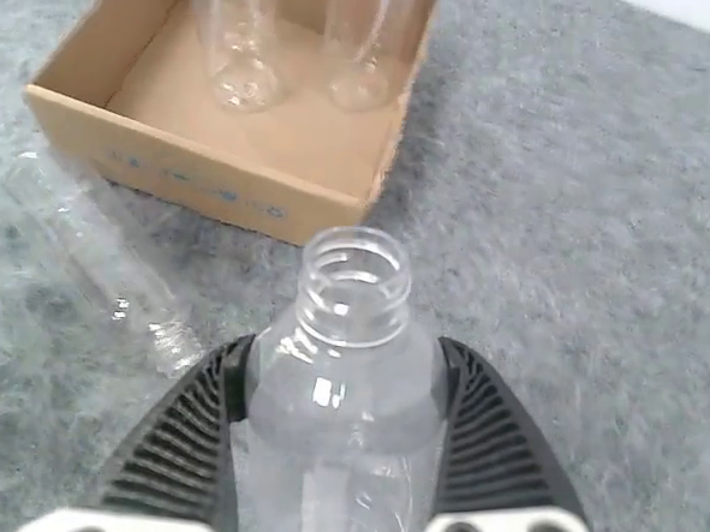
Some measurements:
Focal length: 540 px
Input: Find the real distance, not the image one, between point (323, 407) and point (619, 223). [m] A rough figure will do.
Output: About 0.24 meters.
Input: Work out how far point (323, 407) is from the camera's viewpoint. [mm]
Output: About 114 millimeters.
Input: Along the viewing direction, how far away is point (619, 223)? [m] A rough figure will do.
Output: About 0.29 meters.
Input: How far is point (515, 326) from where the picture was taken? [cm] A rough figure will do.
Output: About 26 centimeters.
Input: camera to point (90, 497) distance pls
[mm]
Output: About 80 millimeters.
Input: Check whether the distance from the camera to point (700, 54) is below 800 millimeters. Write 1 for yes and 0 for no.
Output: 1
